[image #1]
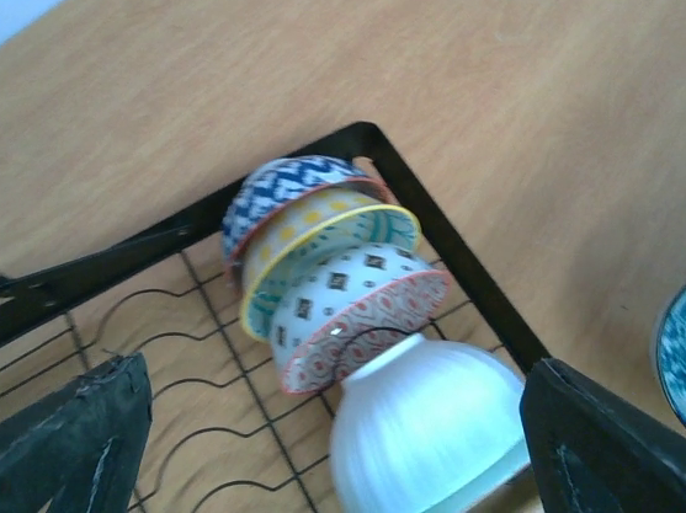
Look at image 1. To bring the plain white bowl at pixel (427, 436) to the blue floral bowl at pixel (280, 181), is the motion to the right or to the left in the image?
Left.
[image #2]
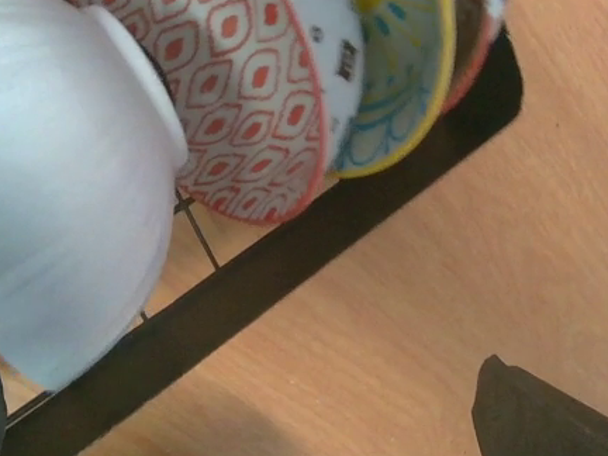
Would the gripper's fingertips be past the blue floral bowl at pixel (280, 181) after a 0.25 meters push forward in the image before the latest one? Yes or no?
Yes.
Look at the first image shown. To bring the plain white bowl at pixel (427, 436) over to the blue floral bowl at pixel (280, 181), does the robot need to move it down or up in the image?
Up.
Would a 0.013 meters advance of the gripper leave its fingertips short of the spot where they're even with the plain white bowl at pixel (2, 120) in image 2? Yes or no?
Yes.
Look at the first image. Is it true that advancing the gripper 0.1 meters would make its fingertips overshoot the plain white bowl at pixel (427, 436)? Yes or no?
Yes.
